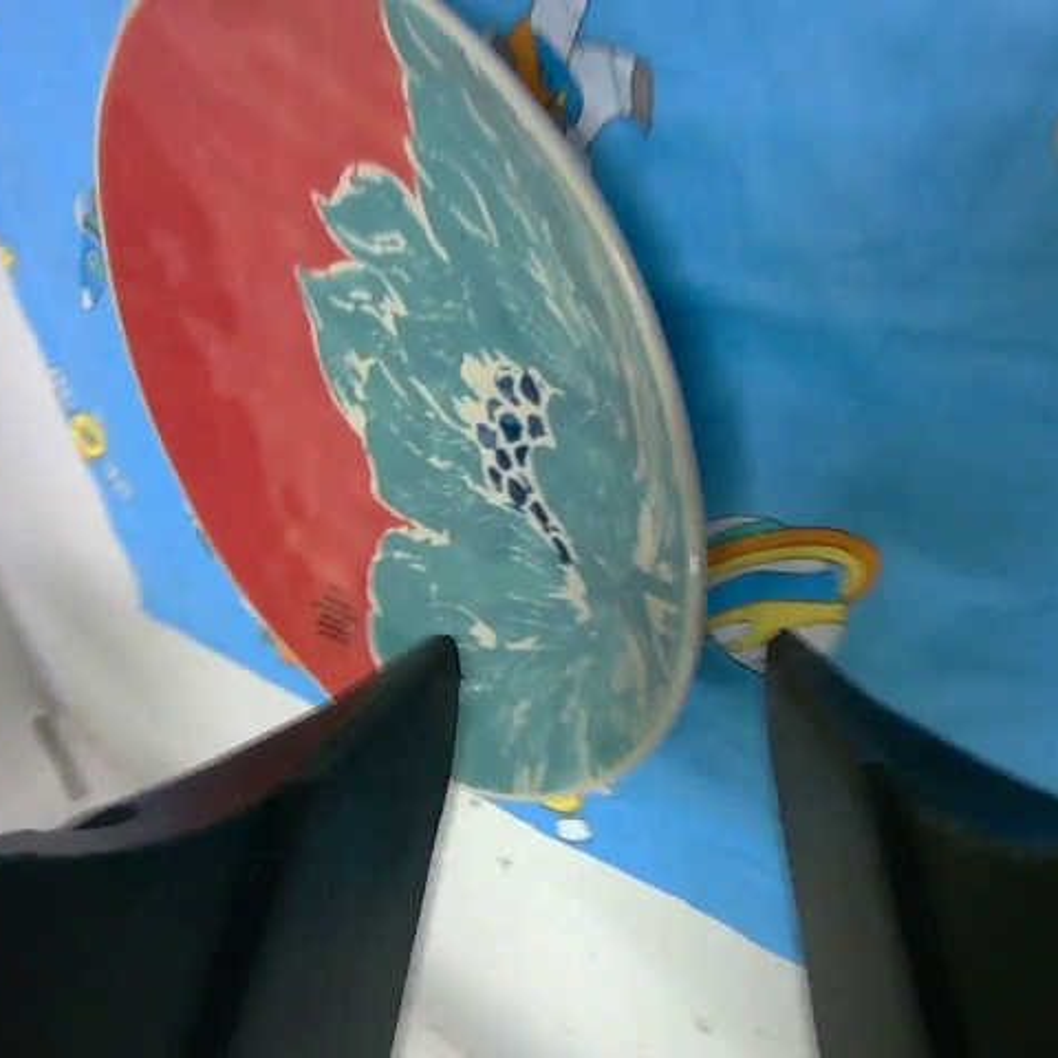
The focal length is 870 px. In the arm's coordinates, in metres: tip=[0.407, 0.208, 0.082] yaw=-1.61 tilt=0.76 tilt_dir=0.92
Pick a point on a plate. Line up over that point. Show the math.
Plate: pixel (404, 364)
Spot straight below the gripper: (714, 575)
Gap right in the picture ≈ -0.098 m
Gap up in the picture ≈ 0.025 m
Picture right, in the arm's axes = (cos(yaw), sin(yaw)) = (cos(-1.61), sin(-1.61)) = (-0.039, -0.999)
Picture up, in the arm's axes = (-sin(yaw), cos(yaw)) = (0.999, -0.039)
Move = gap right × picture right + gap up × picture up = -0.098 × (-0.039, -0.999) + 0.025 × (0.999, -0.039) = (0.029, 0.097) m
Target = tip + move = (0.407, 0.208) + (0.029, 0.097) = (0.436, 0.305) m
Length of the move = √(0.029² + 0.097²) = 0.101 m
Lined up already (within 0.02 m)? 0.101 ≥ 0.02, so no
